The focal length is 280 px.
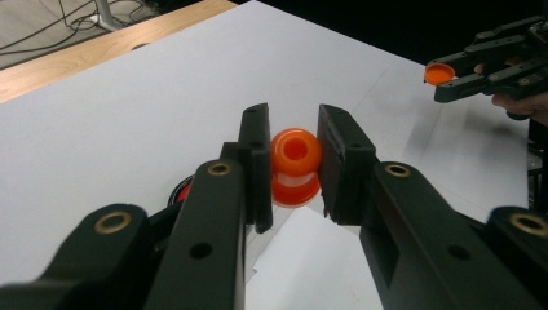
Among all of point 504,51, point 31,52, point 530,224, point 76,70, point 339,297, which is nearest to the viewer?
point 530,224

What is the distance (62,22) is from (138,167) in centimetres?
194.9

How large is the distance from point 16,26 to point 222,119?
1947mm

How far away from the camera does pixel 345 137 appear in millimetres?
85

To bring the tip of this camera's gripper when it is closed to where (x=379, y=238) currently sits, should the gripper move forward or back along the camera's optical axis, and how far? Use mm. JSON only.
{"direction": "back", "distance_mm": 31}

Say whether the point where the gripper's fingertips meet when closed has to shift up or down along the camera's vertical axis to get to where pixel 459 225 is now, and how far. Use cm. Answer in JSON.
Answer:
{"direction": "down", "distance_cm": 1.9}

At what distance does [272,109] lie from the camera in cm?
33.5

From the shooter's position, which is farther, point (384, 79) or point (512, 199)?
point (384, 79)

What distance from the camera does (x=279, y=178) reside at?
0.341 ft

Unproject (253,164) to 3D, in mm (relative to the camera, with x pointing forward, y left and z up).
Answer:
(79, 6, -3)

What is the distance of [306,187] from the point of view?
107mm

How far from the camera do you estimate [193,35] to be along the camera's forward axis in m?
0.428

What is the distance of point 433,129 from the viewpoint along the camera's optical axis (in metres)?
0.346

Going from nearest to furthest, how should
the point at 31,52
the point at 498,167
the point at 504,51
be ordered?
the point at 504,51 → the point at 498,167 → the point at 31,52

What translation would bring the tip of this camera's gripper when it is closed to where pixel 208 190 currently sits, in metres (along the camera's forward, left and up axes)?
(-0.041, 0.020, -0.013)

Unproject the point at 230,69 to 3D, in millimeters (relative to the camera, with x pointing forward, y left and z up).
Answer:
(380, 59, 117)

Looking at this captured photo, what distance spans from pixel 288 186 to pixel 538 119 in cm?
35.9

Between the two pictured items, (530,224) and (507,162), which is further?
(507,162)

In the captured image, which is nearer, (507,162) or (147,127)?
(147,127)

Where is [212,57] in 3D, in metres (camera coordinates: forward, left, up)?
(0.394, 0.087, 0.138)

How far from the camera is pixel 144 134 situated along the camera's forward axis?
28.4 cm

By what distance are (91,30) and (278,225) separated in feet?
6.253

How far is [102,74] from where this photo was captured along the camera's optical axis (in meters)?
0.341

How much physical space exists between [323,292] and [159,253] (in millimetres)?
171

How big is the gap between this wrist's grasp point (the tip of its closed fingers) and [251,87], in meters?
0.267

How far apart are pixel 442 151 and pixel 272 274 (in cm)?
24.4

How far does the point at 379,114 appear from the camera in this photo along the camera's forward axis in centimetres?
35.3
